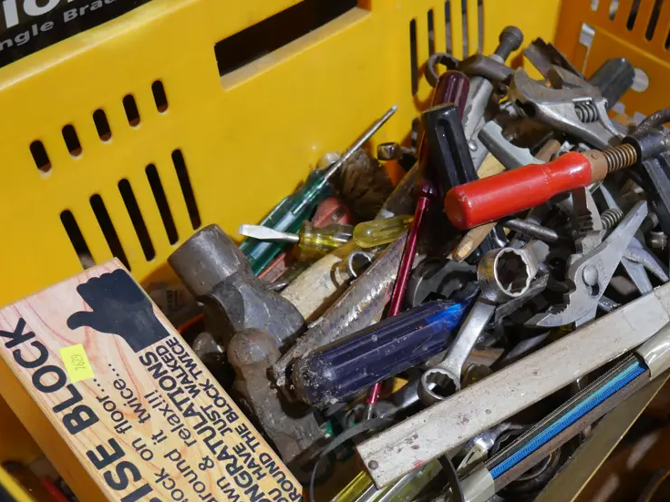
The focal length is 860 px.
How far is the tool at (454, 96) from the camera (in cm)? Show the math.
Edge pixels: (458, 71), (364, 421)
Physical size across the line of sight ≈ 22.3 cm
Size in the image = √((458 − 364)² + (421 − 71)²) = 362 px
Distance = focal length × physical size / size in the image = 860 × 22.3 / 362 = 53.0 cm
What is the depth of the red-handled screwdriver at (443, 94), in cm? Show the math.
Edge pixels: (458, 71), (364, 421)
Physical size across the line of sight ≈ 22.3 cm
Size in the image = √((458 − 364)² + (421 − 71)²) = 362 px
Distance = focal length × physical size / size in the image = 860 × 22.3 / 362 = 53.0 cm
